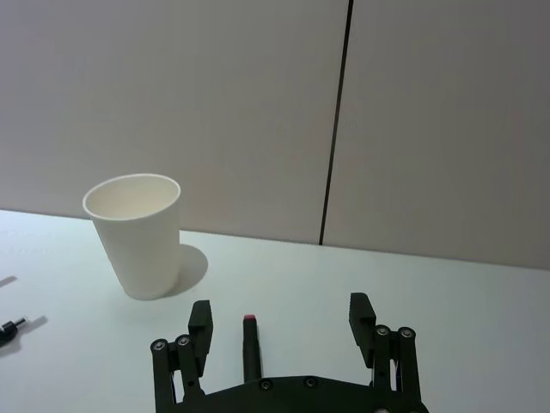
Say which is nearer to the lens: the red-ended pen located at (x=251, y=349) or the surface at (x=29, y=40).
Answer:
The red-ended pen located at (x=251, y=349) is nearer.
please estimate depth for the surface at (x=27, y=86)
Measure in centimetres. No need to be exact.
Answer:
38 cm.
camera to the surface at (x=206, y=77) longer than camera to the surface at (x=349, y=216)?
Answer:
no
What's the z-distance of the surface at (x=214, y=207) from the camera? Measure in centimetres. No need to be exact.
Answer:
Its depth is about 43 cm.
Camera distance of the surface at (x=508, y=188)? Measure in centimetres. No need to be exact.
Answer:
The depth is 36 cm.
Quick one: depth of the surface at (x=351, y=143)? Measure in centimetres. No need to be exact.
Answer:
36 cm from the camera.
Between the red-ended pen located at (x=251, y=349) and the surface at (x=29, y=40), how far is it? Measure in centimetres. No need to be exact.
Answer:
Roughly 39 cm.
